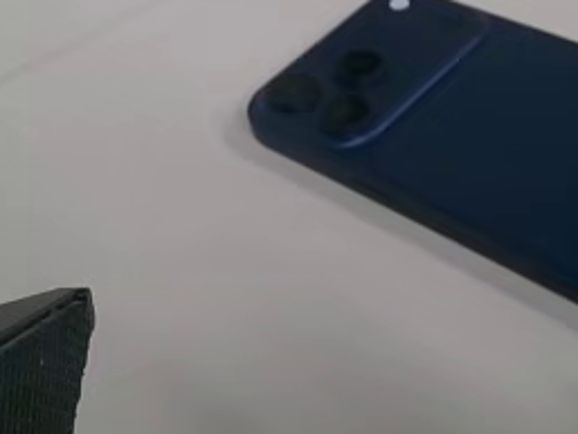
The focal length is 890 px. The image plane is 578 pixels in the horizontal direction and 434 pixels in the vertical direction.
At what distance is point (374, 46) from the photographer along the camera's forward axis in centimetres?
25.3

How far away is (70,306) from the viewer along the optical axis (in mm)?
97

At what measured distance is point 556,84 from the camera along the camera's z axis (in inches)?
9.01

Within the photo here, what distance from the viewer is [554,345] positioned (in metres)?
0.18

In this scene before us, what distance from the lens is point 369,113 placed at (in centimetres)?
23.3

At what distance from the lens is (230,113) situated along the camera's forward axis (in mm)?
252

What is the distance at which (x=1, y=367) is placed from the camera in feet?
0.25

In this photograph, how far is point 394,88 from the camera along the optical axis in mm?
238

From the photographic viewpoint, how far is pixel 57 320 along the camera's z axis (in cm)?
9.2
